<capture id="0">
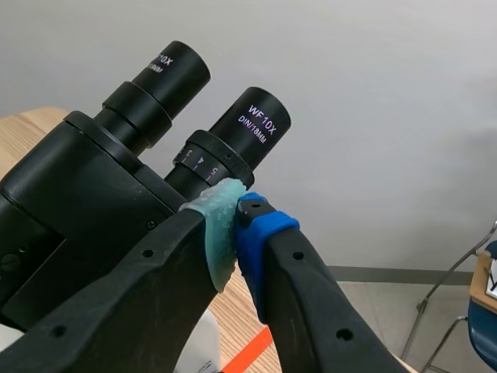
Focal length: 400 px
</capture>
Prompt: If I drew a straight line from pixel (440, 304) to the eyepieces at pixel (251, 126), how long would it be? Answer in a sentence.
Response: They're about 155.3 centimeters apart.

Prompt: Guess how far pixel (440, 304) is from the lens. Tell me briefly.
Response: 146.0 centimeters, roughly.

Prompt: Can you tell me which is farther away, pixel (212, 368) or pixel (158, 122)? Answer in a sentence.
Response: I think pixel (212, 368).

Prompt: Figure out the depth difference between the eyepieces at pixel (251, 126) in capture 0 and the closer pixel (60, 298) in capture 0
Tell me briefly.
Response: Around 3.7 centimeters deeper.

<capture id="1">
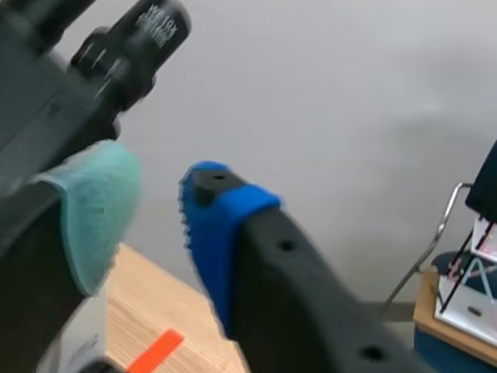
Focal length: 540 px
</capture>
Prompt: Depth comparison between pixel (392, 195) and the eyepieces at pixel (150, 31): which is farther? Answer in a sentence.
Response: It's pixel (392, 195).

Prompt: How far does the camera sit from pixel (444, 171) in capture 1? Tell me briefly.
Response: Approximately 139.0 centimeters.

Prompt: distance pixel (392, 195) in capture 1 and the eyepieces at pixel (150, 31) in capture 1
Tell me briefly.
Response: 125.0 centimeters

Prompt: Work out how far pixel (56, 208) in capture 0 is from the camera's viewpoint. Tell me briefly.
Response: Roughly 14.8 centimeters.

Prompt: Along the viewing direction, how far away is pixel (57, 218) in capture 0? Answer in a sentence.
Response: It's about 14.8 centimeters away.

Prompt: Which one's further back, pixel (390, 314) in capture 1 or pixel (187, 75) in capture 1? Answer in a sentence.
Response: The more distant is pixel (390, 314) in capture 1.

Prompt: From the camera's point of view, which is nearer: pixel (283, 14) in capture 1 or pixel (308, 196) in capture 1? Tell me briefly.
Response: Going with pixel (283, 14) in capture 1.

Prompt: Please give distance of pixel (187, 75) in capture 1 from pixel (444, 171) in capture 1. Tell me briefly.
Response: Roughly 69.4 centimeters.

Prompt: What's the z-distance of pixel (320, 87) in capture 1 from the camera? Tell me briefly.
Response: Estimated at 120.2 centimeters.

